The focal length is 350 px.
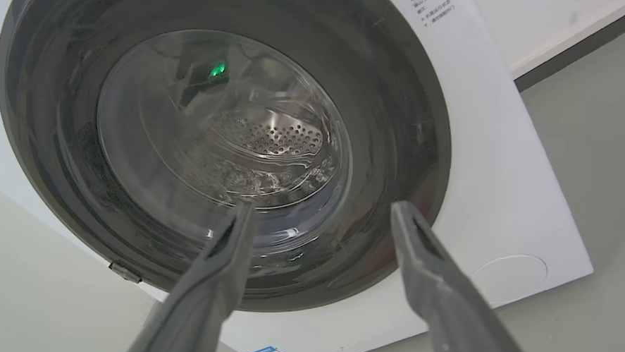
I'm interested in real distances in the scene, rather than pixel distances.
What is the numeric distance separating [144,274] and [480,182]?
18.39 inches

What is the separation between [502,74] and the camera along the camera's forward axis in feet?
1.090

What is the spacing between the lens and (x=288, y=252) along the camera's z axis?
48.0 centimetres

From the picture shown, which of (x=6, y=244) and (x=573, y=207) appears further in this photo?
(x=6, y=244)

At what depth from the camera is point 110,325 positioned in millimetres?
1187

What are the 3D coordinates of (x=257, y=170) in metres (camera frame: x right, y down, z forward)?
(-0.077, -0.008, 0.490)

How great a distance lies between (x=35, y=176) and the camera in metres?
0.415

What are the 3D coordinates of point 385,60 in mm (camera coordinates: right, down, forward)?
(63, -99, 303)

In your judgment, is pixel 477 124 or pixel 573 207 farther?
pixel 573 207

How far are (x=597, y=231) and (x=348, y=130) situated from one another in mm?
480

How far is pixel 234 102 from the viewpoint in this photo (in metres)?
0.432

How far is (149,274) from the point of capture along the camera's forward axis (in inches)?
19.60

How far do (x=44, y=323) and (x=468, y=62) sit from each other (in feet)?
4.447

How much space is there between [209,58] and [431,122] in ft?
0.791

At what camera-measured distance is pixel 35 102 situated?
365 mm

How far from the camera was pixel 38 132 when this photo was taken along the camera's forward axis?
38.4 centimetres

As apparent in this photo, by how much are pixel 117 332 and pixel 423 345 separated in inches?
43.01

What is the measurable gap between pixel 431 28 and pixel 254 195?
31.5cm

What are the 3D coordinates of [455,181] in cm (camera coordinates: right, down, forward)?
(16.6, 0.6, 40.3)

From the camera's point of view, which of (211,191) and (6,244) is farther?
(6,244)

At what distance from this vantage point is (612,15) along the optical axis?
2.656ft

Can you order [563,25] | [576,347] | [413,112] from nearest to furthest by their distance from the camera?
[413,112] → [576,347] → [563,25]

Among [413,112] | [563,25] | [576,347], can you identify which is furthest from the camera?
[563,25]
